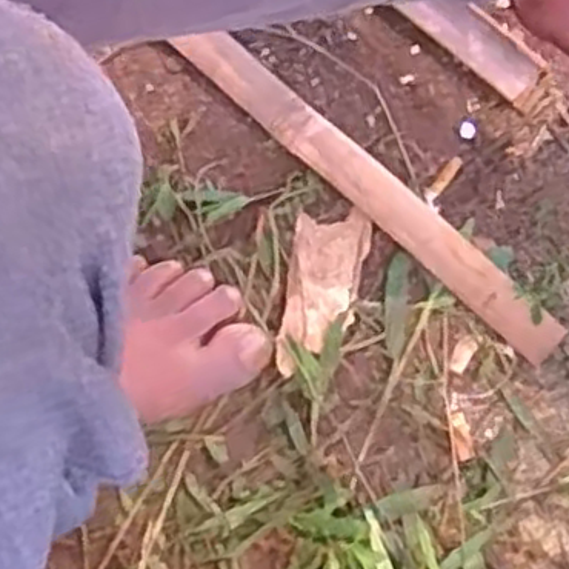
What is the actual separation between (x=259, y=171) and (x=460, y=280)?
0.482ft

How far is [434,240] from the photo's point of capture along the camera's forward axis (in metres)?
0.591

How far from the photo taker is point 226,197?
24.77 inches

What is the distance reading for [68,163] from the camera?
23.1 cm

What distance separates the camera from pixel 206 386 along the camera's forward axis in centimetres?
59.5

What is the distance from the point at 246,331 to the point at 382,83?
7.26 inches

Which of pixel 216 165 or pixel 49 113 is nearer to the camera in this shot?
pixel 49 113

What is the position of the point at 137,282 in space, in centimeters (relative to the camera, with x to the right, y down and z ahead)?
(-8.8, -0.3, 61.5)

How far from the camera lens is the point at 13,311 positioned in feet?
0.714

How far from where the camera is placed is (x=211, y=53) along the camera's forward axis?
0.631 metres

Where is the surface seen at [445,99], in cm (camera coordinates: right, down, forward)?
(10.4, -12.0, 62.4)

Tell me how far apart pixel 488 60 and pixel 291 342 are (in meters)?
0.222

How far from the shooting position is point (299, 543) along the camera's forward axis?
58.0 centimetres

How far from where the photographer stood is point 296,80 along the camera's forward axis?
2.113 feet

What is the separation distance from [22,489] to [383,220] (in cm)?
36.0

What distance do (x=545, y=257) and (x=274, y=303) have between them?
169 mm

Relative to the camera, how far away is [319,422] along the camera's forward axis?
1.942 feet

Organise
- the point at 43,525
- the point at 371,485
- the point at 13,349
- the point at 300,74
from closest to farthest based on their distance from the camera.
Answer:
the point at 13,349 < the point at 43,525 < the point at 371,485 < the point at 300,74

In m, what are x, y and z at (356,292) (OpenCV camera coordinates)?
(0.044, 0.005, 0.610)

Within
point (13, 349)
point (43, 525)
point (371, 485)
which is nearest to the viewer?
point (13, 349)

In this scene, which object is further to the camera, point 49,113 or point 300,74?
point 300,74

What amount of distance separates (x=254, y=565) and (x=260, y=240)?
7.34 inches

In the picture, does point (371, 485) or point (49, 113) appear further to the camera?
point (371, 485)
